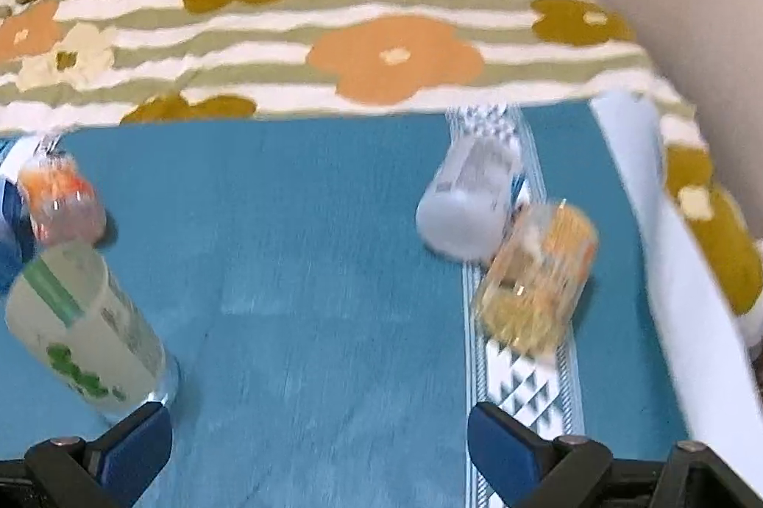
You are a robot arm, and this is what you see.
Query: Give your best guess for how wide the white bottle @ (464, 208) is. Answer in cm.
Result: 5.6 cm
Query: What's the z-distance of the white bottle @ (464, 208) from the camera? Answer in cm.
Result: 33.2 cm
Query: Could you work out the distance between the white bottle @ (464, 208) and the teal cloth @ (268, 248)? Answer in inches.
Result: 5.7 in
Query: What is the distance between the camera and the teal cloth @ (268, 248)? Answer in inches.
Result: 15.7 in
